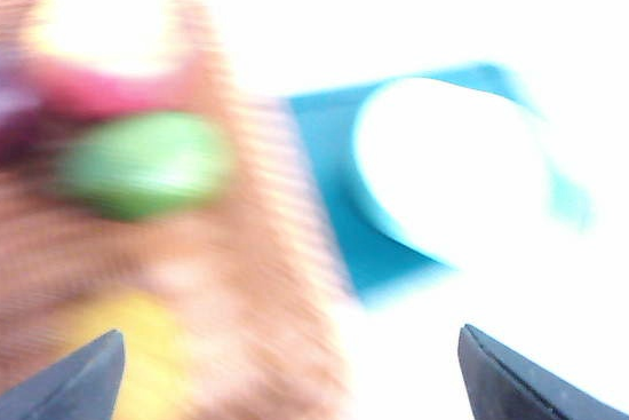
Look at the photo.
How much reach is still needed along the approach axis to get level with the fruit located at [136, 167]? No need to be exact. Roughly 15 cm
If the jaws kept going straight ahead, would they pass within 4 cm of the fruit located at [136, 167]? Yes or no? No
